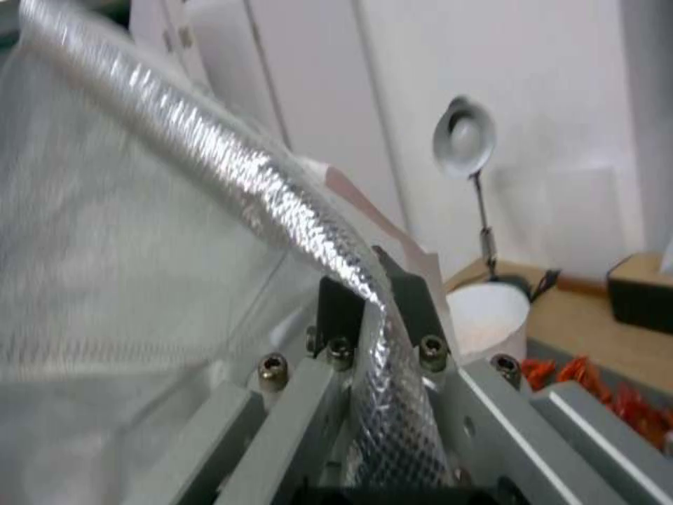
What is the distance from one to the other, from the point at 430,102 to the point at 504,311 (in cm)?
59.8

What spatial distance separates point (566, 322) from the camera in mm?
760

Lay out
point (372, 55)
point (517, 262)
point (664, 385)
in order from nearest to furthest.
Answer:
point (664, 385) → point (517, 262) → point (372, 55)

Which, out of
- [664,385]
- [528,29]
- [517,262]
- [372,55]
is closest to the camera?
[664,385]

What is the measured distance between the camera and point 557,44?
700 mm

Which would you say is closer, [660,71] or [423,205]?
[660,71]

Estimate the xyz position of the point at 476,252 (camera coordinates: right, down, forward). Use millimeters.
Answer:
(471, -9, 1140)

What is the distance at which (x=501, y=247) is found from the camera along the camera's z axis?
1032 millimetres

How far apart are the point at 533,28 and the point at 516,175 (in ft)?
0.895

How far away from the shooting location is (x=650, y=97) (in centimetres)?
63.6

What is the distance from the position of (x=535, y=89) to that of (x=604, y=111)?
6.03 inches

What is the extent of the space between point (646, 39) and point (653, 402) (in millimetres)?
488

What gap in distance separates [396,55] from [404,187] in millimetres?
395

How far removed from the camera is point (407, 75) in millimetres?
1167

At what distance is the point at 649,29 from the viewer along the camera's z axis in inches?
24.27

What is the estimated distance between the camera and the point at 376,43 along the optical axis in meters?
1.273

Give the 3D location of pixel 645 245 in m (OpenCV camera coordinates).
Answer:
(0.623, -0.016, 0.674)

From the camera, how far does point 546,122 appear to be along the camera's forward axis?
0.775 m

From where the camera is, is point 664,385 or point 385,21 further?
point 385,21

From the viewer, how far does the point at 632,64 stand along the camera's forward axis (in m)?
0.618

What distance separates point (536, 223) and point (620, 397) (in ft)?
1.353

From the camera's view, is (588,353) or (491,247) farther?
(491,247)

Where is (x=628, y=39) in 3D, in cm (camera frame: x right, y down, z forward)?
(53.5, -29.8, 61.1)
